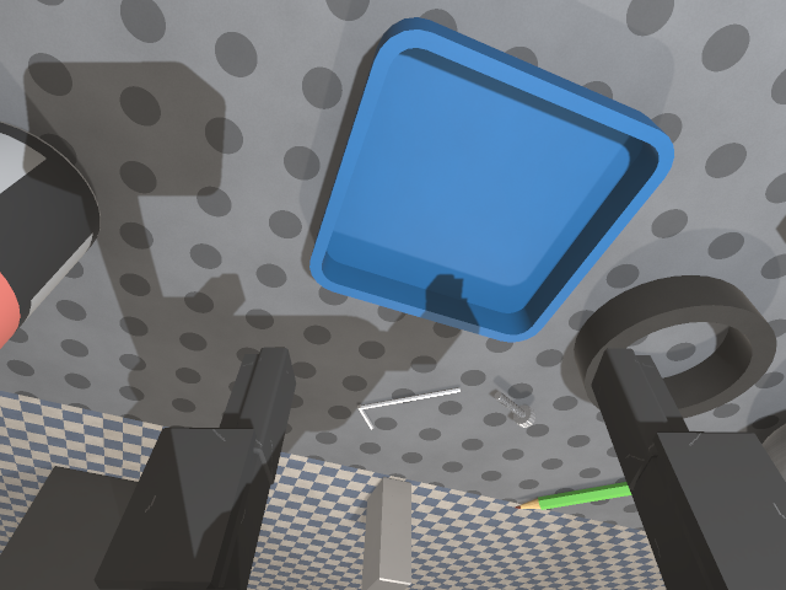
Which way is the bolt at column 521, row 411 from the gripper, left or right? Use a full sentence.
Compared with the jaws, the bolt at column 521, row 411 is off to the right.
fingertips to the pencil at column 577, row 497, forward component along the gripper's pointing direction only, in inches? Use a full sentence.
Moving straight along its axis, the tool tip reaches the level of the pencil at column 577, row 497 after 4.2 in.
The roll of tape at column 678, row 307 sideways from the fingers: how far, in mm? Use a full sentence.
Measured sideways from the fingers, the position of the roll of tape at column 678, row 307 is 126 mm right.
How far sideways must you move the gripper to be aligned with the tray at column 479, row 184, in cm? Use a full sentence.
In the left-right direction, the tray at column 479, row 184 is displaced from the claw by 2.3 cm right.
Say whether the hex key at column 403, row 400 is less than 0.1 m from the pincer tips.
No.
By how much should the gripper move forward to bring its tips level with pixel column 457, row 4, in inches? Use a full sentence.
Along the gripper's pointing direction, pixel column 457, row 4 lies ahead of the fingertips by 4.5 in.
